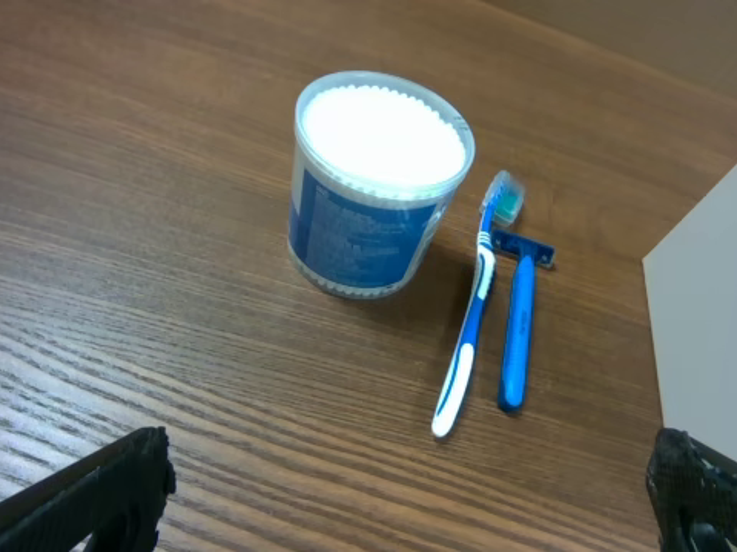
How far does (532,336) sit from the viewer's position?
10.60 inches

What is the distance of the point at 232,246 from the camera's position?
268 mm

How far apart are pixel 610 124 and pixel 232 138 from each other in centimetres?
32.4

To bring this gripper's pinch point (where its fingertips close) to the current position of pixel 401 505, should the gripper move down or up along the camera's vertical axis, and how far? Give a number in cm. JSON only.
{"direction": "down", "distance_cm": 6.1}

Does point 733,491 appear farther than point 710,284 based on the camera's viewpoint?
No

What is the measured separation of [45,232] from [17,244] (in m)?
0.012

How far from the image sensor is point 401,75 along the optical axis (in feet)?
1.323

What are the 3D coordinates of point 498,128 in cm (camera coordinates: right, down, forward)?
(10.3, -11.7, 38.7)

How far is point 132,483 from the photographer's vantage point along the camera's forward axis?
0.284 ft

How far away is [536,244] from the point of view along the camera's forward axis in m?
0.300

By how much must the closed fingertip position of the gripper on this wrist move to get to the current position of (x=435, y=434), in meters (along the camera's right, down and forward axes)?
(0.023, 0.038, 0.130)

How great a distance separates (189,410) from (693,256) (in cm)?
27.4

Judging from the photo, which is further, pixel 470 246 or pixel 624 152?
pixel 624 152

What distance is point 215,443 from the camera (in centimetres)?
20.7

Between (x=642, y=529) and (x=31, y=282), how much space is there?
29.8 cm

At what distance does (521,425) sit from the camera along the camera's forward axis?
0.772ft

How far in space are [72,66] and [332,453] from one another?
294mm

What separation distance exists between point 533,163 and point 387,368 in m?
0.216

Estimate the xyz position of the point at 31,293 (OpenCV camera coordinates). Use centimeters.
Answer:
(-14.8, 0.8, 23.3)

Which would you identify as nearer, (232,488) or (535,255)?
(232,488)

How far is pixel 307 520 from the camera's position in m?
0.195

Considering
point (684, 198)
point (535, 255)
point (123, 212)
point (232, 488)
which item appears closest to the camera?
point (232, 488)

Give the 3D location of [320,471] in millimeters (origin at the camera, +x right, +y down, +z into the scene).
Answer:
(-19, 81, 207)

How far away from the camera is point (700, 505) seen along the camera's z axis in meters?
0.074

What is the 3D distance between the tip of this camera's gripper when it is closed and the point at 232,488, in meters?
0.129

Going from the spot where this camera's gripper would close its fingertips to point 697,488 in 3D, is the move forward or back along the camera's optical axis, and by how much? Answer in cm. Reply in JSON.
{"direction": "back", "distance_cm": 2.0}

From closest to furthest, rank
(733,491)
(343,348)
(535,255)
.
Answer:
(733,491)
(343,348)
(535,255)
